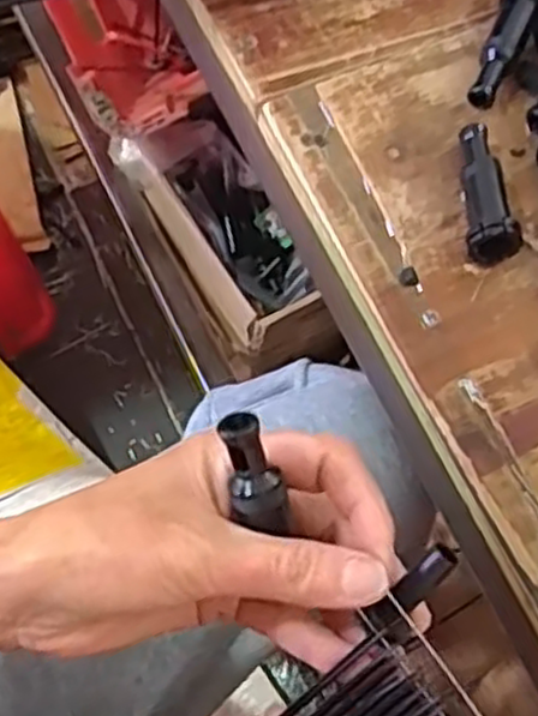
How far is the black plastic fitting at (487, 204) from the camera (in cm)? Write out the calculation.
Edges: (465, 126), (499, 263)
Real size ≈ 6.5 cm
Apparent size = √((499 - 465)² + (263 - 126)²) = 141 px
Focal length ≈ 860 px
Distance from the camera = focal length × real size / apparent size = 860 × 6.5 / 141 = 39.6 cm
